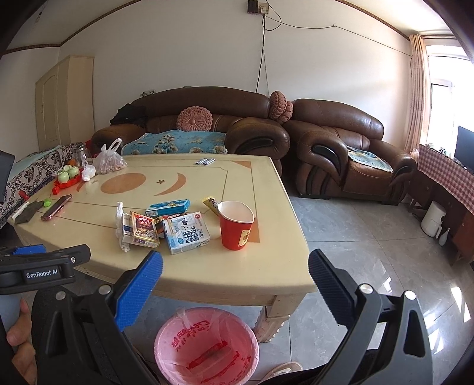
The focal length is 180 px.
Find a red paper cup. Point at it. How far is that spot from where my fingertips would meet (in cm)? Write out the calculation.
Where the fingertips would meet: at (236, 250), depth ≈ 12.9 cm
Red paper cup: at (236, 215), depth ≈ 36.2 cm
Forward = object depth - fingertip depth = 36.2 - 12.9 = 23.3 cm
Right of the fingertips ≈ 0.2 cm
Down from the fingertips ≈ -0.5 cm
Distance = sqrt(forward^2 + right^2 + down^2) = sqrt(23.3^2 + 0.2^2 + (-0.5)^2) = 23.3 cm
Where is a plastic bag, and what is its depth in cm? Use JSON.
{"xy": [107, 160], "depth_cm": 73.2}
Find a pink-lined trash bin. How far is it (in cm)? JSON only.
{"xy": [203, 345], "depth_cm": 48.7}
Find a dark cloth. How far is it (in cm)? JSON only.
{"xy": [129, 114], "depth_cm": 159.8}
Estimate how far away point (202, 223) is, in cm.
37.0
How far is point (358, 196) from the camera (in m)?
1.438
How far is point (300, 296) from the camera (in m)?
0.341
